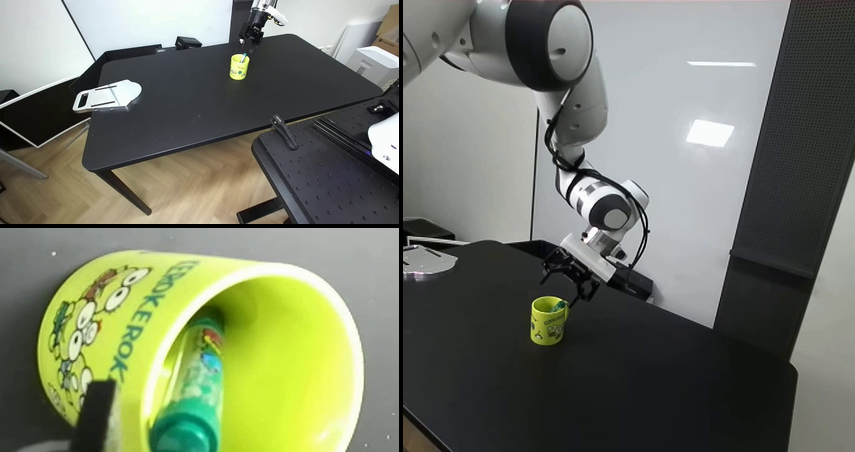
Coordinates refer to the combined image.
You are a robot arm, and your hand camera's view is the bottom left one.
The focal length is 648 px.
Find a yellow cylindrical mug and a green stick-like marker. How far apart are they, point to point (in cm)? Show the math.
Yellow cylindrical mug: at (181, 284), depth ≈ 19.2 cm
Green stick-like marker: at (194, 401), depth ≈ 18.0 cm
Gap across the image ≈ 3.4 cm
Depth gap = 19.2 - 18.0 = 1.2 cm
Distance = √(gap across the image² + depth gap²) = √(3.4² + 1.2²) = 3.6 cm
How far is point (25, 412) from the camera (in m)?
0.26
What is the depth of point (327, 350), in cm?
22.1
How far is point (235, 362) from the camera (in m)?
0.26
